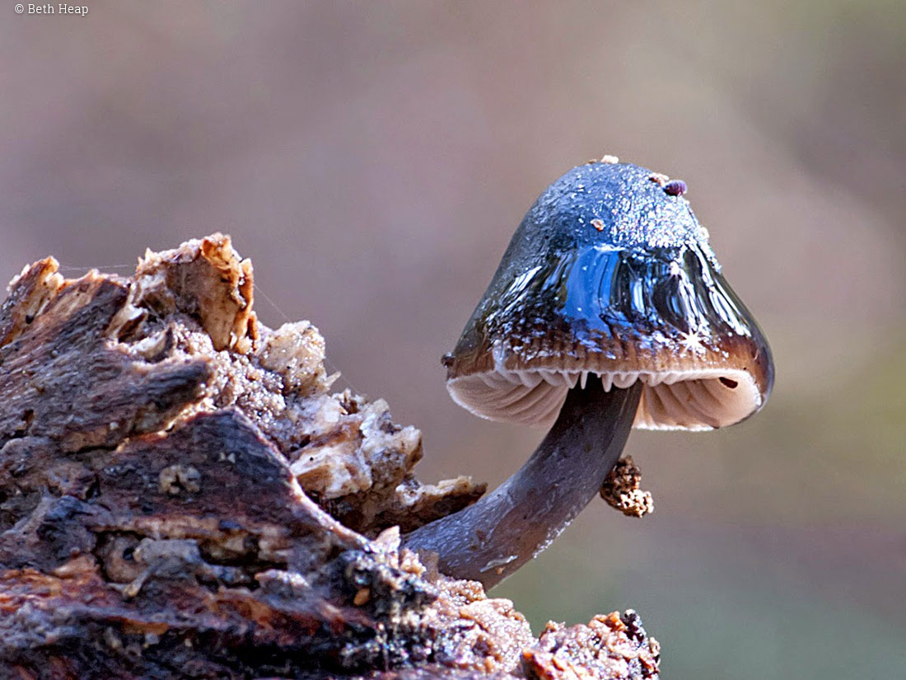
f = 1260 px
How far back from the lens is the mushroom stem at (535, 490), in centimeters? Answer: 4.3 centimeters
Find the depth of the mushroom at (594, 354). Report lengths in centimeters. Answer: 4.0 centimeters
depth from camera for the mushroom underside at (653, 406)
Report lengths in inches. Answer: 2.0 inches
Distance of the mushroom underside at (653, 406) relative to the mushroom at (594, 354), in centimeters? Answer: 1.2 centimeters
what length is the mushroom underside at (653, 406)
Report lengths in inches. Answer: 0.5 inches
